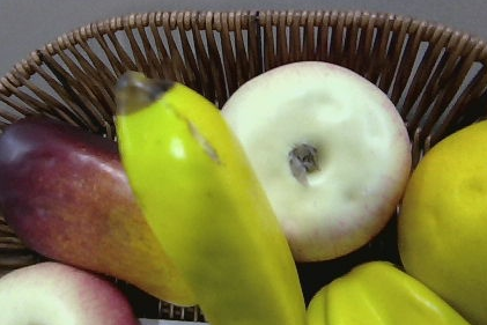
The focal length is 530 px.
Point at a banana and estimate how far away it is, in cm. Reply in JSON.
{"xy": [198, 192], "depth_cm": 15.4}
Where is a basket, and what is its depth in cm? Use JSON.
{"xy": [448, 80], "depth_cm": 22.8}
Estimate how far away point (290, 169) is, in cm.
19.0
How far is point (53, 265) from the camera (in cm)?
22.9
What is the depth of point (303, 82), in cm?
19.9
